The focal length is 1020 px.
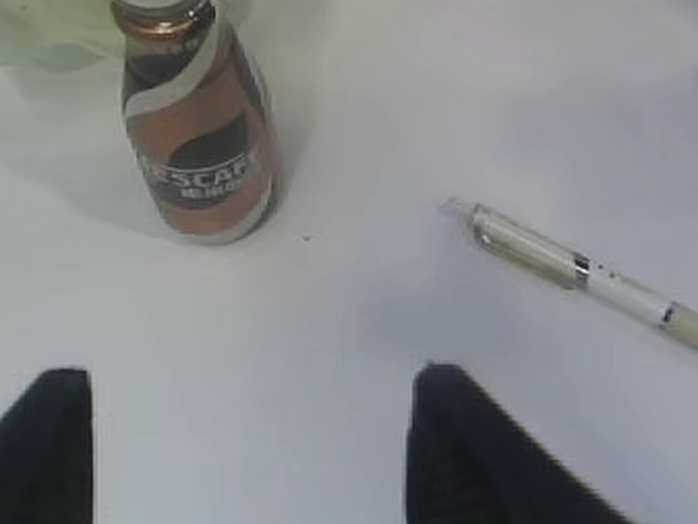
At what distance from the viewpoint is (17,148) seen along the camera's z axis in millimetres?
467

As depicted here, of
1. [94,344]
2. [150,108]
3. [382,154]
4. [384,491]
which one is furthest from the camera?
[382,154]

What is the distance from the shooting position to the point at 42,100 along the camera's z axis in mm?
478

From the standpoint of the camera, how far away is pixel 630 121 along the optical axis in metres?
0.462

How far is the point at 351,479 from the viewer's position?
15.67 inches

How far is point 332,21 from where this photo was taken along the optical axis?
0.494m

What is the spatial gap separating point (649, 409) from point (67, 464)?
338mm

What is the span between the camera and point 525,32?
486 mm

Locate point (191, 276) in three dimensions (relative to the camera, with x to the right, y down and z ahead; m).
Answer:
(-0.068, 0.007, 0.436)

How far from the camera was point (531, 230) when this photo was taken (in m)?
0.432

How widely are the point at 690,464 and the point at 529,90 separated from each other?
0.568 ft

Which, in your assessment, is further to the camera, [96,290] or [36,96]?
[36,96]

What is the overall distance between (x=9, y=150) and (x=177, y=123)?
0.147 m

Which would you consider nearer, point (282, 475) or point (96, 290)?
point (282, 475)

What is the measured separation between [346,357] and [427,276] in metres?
0.049

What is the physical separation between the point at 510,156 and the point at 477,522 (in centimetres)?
37.2

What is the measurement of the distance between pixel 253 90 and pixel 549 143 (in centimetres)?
14.9

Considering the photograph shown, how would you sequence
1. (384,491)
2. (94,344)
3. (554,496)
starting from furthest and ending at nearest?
(94,344), (384,491), (554,496)

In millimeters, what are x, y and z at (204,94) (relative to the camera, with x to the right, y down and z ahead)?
(-50, -59, 351)

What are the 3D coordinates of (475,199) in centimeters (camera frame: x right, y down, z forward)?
(5.4, -2.7, 44.8)

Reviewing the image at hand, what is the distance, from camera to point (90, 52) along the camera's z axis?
0.489 metres

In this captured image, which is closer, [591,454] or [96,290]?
[591,454]

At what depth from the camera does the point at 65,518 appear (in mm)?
102
